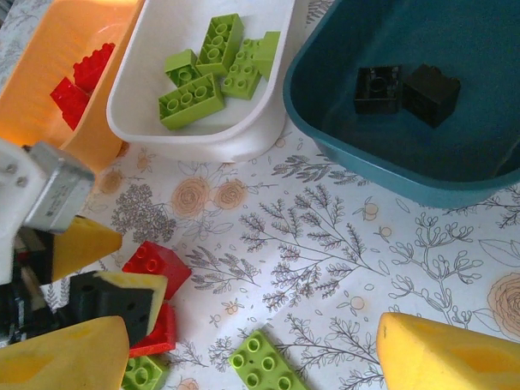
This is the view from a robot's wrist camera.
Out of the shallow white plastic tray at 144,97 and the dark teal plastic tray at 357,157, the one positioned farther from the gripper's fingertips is the shallow white plastic tray.
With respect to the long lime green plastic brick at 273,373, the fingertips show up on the left side of the frame.
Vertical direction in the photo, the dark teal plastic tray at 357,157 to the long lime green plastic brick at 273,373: down.
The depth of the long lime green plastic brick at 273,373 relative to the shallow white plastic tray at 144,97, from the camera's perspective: closer.
